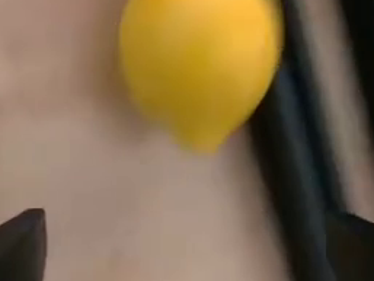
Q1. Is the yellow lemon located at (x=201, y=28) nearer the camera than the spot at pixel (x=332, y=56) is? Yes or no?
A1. Yes.

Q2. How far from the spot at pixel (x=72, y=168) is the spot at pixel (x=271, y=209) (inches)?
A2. It's about 3.0 in.

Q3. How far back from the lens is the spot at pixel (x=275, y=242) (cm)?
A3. I'd estimate 17.9 cm.

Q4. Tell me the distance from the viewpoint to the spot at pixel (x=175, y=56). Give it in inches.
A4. The spot at pixel (x=175, y=56) sits about 4.8 in away.

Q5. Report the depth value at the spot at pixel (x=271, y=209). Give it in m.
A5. Around 0.177 m.

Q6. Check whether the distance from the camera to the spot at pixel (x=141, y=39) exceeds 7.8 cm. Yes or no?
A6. Yes.

